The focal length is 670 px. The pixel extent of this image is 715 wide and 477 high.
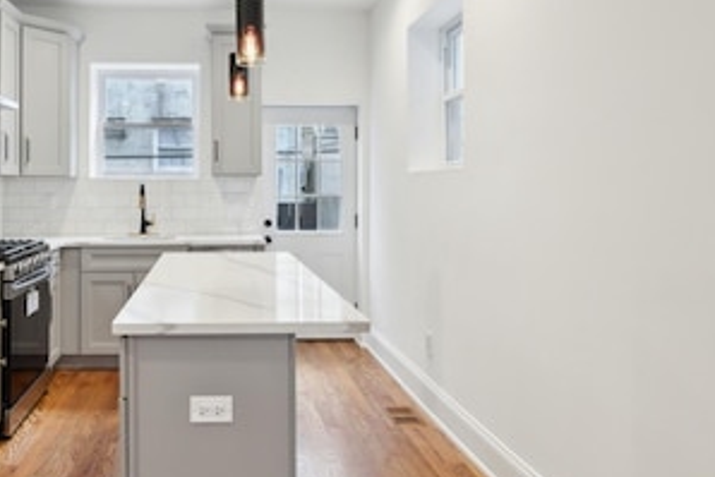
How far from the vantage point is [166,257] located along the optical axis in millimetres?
3151

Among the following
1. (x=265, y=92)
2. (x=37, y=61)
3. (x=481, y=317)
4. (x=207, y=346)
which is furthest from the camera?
(x=265, y=92)

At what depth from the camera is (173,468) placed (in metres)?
1.83

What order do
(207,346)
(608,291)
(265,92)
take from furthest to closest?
(265,92)
(608,291)
(207,346)

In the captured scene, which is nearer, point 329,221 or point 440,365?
point 440,365

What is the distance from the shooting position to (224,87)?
5.06 metres

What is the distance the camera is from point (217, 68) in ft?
16.5

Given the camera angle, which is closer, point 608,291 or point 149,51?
point 608,291

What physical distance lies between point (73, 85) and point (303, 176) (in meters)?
2.06

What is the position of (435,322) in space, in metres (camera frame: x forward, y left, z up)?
(4.03, -0.40, -0.46)

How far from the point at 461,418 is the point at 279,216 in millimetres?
2622

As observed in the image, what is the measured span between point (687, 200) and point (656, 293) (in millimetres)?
300

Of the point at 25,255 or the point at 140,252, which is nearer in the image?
the point at 25,255

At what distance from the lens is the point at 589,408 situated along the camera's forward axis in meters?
2.48

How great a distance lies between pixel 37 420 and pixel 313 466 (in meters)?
1.60

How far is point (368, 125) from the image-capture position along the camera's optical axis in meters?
5.62

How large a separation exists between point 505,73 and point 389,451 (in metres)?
1.89

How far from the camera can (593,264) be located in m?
2.41

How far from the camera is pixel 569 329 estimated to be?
258cm

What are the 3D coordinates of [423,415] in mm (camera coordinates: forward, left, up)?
(4076, -327, -998)

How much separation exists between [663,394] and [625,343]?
7.8 inches

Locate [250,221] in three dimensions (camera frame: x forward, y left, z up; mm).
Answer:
(5468, 916, 147)

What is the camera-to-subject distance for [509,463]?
3.05 meters
